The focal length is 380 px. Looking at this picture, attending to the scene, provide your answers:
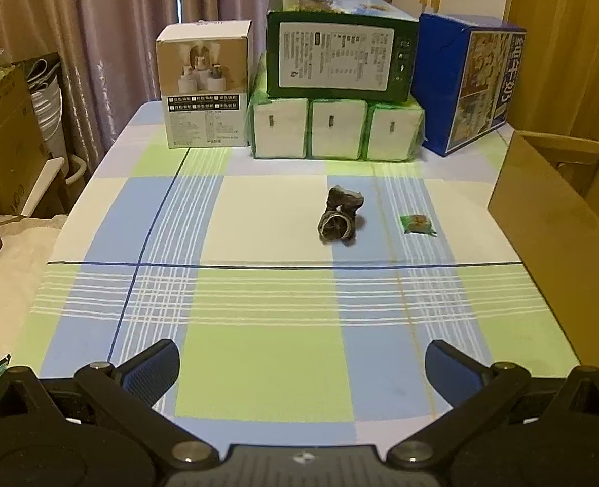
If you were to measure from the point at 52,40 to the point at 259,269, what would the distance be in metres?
1.539

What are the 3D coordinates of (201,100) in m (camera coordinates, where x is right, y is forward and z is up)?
(-0.145, 0.522, 0.212)

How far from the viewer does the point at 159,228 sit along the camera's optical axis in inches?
17.51

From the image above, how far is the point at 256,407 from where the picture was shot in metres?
0.290

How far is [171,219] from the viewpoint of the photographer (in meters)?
0.456

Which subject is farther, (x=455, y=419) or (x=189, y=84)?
(x=189, y=84)

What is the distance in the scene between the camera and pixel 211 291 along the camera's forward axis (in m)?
0.379

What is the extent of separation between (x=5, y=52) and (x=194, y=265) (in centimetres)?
173.7

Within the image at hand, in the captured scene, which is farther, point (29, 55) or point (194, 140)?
point (29, 55)

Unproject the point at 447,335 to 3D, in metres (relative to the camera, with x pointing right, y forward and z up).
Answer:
(0.146, 0.347, -0.091)

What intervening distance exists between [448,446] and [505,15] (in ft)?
2.786

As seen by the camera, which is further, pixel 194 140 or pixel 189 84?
pixel 194 140

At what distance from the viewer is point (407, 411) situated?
288 millimetres

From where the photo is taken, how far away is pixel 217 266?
0.405 meters

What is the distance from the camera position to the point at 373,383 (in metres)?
0.309

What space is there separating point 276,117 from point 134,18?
118.3 centimetres

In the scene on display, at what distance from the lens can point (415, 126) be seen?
1.727 feet

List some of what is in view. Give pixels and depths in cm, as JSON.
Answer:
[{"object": "green box", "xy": [339, 58], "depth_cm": 46.1}, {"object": "blue carton", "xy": [471, 80], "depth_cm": 51.9}, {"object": "small green packet", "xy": [417, 223], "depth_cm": 44.7}, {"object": "open cardboard box", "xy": [582, 253], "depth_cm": 30.9}, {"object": "white box", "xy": [207, 83], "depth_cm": 50.4}]
